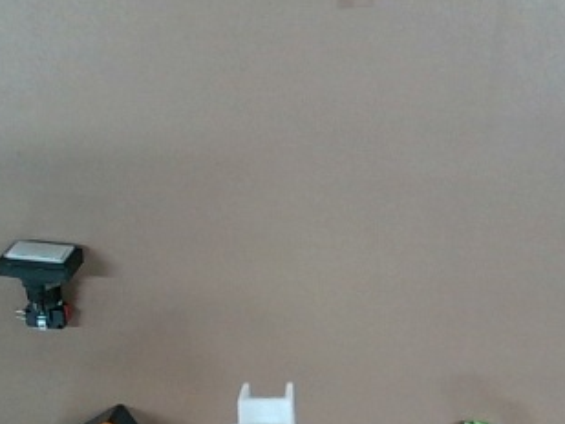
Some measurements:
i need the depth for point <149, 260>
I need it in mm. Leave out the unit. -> 514
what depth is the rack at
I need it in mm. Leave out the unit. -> Not in the image.
